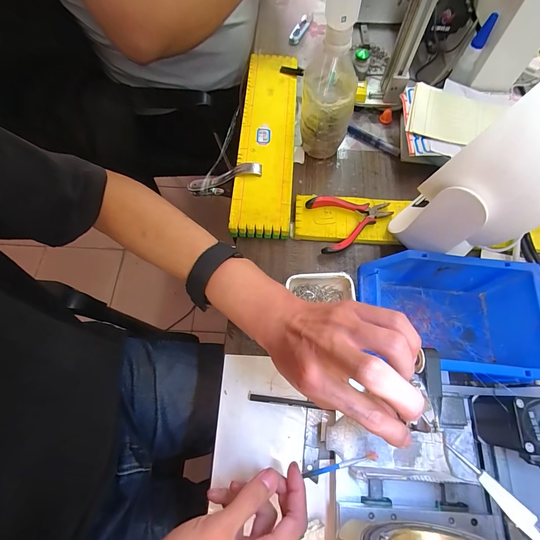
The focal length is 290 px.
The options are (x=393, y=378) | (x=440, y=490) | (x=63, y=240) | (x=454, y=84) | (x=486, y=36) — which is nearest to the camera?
(x=393, y=378)

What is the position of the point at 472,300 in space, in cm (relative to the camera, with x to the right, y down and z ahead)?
(25.7, 3.9, 36.1)

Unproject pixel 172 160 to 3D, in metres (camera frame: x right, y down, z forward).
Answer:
(-0.243, -0.274, 0.764)

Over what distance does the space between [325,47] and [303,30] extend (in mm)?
370

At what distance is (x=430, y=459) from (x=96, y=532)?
402 mm

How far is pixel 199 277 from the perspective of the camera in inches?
10.98

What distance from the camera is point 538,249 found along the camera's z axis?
0.388 m

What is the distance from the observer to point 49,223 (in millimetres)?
306

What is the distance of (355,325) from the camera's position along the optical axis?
18.9 cm

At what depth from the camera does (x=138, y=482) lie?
1.254ft

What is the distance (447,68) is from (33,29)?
74.2 cm

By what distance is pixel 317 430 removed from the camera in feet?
1.025

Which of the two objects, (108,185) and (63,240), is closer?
(108,185)

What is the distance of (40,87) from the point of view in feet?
2.208

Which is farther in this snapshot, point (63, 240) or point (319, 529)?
point (63, 240)

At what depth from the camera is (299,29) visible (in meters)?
0.602

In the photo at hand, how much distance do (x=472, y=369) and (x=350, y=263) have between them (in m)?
0.183

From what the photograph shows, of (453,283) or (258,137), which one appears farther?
(258,137)

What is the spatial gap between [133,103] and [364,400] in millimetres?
745

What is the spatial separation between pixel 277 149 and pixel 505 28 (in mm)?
323

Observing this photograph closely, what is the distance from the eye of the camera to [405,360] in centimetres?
16.8

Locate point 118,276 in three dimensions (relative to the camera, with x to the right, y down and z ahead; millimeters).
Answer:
(-602, 27, 1200)

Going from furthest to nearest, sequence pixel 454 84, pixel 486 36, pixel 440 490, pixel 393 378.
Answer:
1. pixel 454 84
2. pixel 486 36
3. pixel 440 490
4. pixel 393 378
